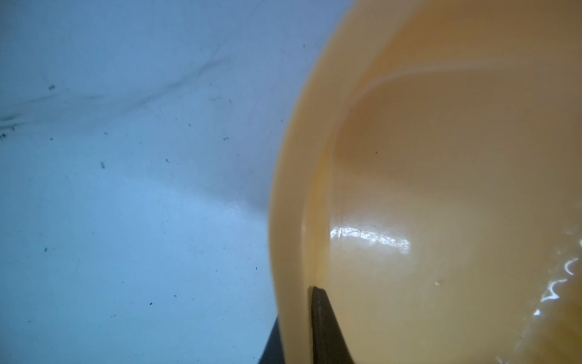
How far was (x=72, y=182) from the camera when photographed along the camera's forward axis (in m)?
0.102

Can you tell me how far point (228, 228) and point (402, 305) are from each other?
0.367 ft

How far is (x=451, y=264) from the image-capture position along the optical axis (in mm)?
112

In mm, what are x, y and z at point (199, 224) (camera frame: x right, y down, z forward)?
(-54, 21, 110)

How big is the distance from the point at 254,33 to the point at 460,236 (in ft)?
0.425

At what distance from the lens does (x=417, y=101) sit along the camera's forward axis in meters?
0.082

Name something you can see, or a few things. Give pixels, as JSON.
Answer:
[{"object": "storage box", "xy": [289, 189]}]

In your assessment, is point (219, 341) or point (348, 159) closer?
point (348, 159)

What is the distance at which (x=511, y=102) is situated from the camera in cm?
8.0

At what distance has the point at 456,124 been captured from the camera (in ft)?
0.277

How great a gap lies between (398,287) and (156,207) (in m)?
0.140

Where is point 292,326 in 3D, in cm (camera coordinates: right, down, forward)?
(-0.3, 4.9, 7.4)

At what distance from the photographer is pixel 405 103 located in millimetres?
83

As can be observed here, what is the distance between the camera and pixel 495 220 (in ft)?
0.328

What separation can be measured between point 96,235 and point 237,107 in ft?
0.357

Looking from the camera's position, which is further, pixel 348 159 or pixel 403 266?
pixel 403 266

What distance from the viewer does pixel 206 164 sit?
0.318 ft

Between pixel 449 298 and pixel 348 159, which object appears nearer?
pixel 348 159
